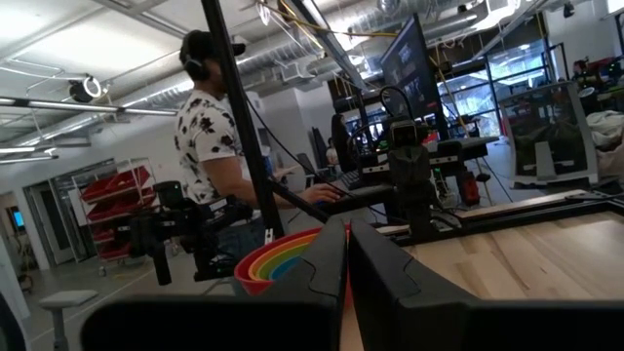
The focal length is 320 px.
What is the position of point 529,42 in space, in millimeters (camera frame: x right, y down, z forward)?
(3205, -2003, 4663)

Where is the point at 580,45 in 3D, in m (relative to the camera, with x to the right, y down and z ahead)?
(3.701, -1.833, 4.365)

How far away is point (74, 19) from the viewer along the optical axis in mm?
3056

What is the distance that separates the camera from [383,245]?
0.269 feet

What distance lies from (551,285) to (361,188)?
2.806ft

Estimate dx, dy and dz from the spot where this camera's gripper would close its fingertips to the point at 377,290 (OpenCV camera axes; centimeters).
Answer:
(0.4, 0.8, -3.5)

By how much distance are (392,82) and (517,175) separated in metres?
1.375

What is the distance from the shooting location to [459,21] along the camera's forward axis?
13.598 ft

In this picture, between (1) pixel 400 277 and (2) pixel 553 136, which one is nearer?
(1) pixel 400 277

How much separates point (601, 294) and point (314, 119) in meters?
4.943

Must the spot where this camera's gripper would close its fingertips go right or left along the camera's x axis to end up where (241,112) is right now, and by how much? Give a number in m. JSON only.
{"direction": "left", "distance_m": 0.192}

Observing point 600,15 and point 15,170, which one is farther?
point 15,170

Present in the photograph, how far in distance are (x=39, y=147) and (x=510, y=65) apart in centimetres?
755.9

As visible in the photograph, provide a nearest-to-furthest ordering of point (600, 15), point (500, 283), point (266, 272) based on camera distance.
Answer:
1. point (500, 283)
2. point (266, 272)
3. point (600, 15)

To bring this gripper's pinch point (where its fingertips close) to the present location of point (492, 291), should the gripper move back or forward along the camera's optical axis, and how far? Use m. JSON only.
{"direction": "forward", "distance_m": 0.367}

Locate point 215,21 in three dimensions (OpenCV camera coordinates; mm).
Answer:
(-242, -383, 777)

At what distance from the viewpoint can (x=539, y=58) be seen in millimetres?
4648

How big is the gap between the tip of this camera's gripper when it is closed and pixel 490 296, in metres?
0.462

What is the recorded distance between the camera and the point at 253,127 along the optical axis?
803 millimetres

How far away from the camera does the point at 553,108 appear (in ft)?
6.999

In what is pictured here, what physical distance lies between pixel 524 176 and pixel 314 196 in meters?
1.756

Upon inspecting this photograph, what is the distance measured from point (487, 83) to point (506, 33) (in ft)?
2.580

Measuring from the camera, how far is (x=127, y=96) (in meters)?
4.843

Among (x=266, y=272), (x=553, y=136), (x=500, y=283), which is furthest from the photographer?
(x=553, y=136)

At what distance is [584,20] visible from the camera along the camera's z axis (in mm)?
4325

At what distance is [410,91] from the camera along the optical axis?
129.4 cm

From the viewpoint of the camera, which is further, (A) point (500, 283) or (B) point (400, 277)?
(A) point (500, 283)
